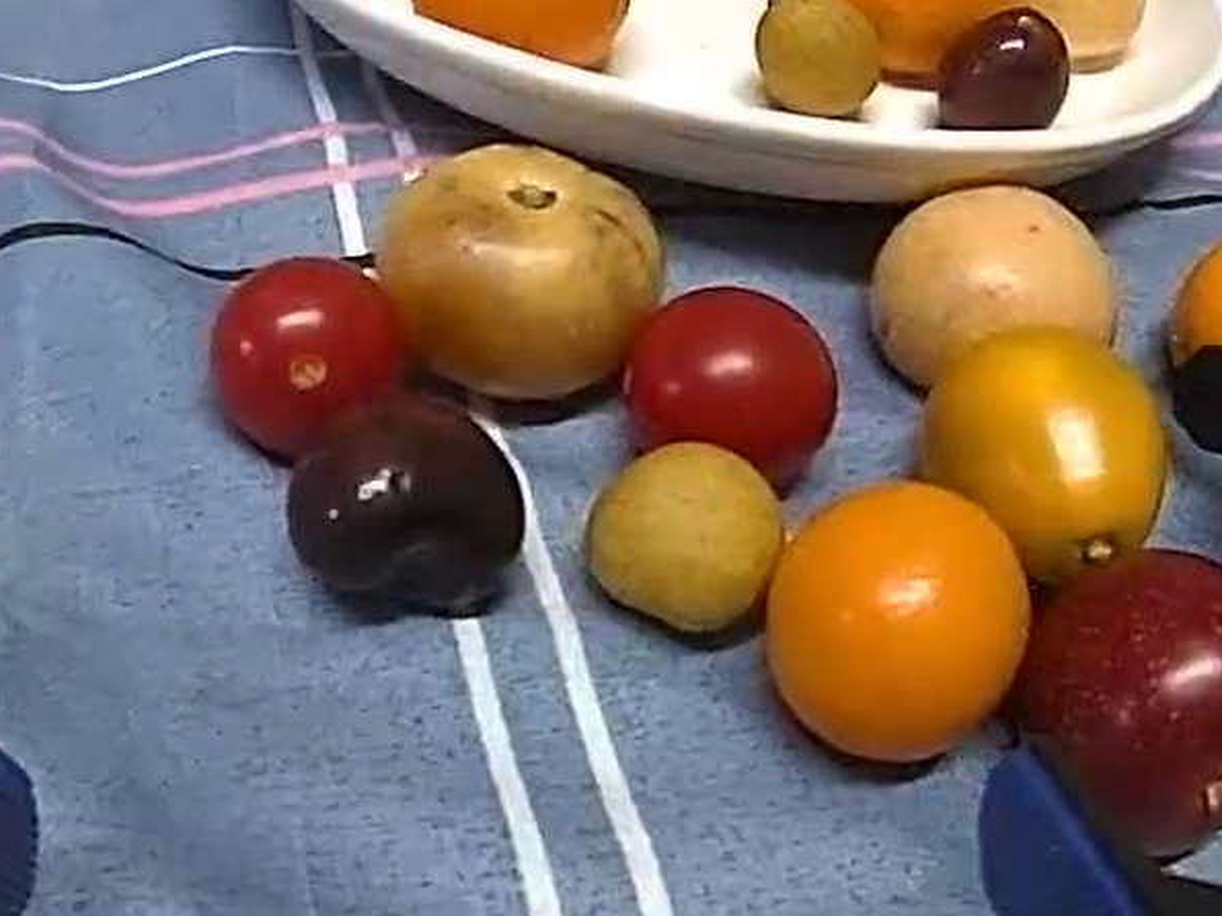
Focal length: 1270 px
If I'm looking through this camera, how far away is the dark plum seen at column 403, row 506?
=> Approximately 164 millimeters.
Quick check: width of the dark plum seen at column 403, row 506?
=> Approximately 32 millimeters.
Judging from the image, how far is the red plum seen at column 1159, row 689 from the dark plum seen at column 403, row 506?
=> They're about 100 millimeters apart.
